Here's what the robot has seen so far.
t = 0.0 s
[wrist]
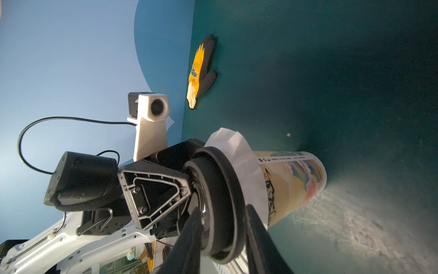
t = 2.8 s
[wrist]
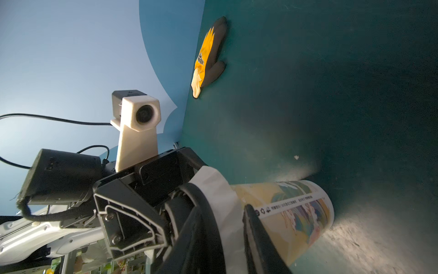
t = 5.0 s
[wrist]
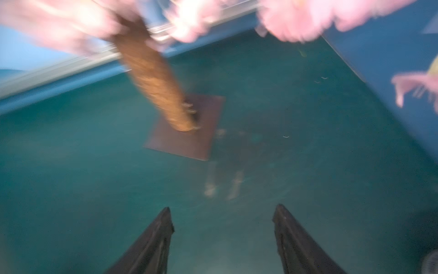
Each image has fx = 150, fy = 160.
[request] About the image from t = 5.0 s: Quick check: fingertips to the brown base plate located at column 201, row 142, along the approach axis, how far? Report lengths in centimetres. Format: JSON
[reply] {"answer_cm": 22.8}
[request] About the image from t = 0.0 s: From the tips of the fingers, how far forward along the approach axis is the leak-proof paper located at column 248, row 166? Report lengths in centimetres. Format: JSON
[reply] {"answer_cm": 3.7}
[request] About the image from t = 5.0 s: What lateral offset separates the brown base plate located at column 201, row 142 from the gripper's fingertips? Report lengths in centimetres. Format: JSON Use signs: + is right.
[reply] {"right_cm": -4.3}
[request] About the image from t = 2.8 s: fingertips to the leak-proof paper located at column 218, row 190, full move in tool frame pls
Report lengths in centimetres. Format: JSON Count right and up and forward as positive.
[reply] {"right_cm": -0.5, "up_cm": 1.0, "forward_cm": 1.5}
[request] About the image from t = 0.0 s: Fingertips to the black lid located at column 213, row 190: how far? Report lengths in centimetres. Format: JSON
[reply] {"answer_cm": 2.5}
